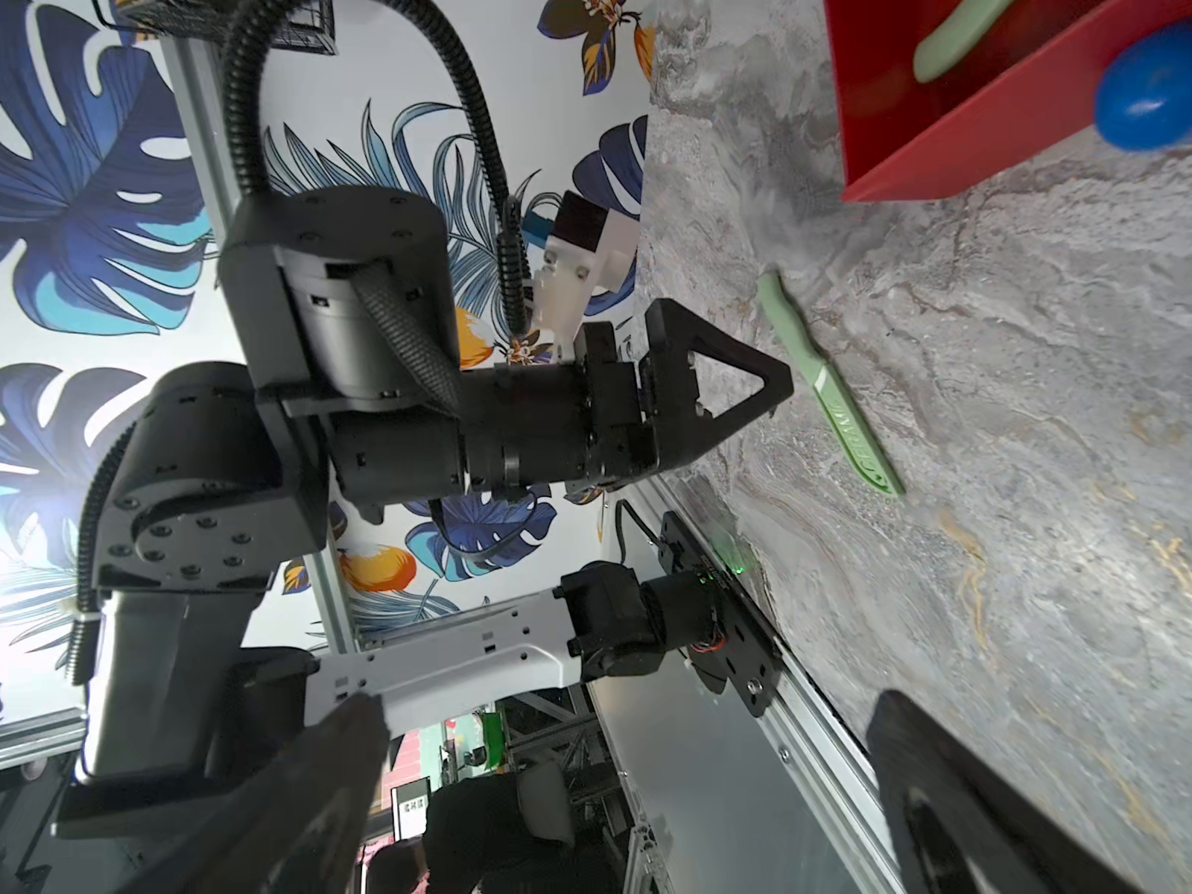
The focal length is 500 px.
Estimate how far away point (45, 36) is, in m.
0.37
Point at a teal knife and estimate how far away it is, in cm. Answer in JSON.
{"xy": [823, 380], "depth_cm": 32.1}
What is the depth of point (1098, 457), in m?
0.20
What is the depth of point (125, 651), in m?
0.22
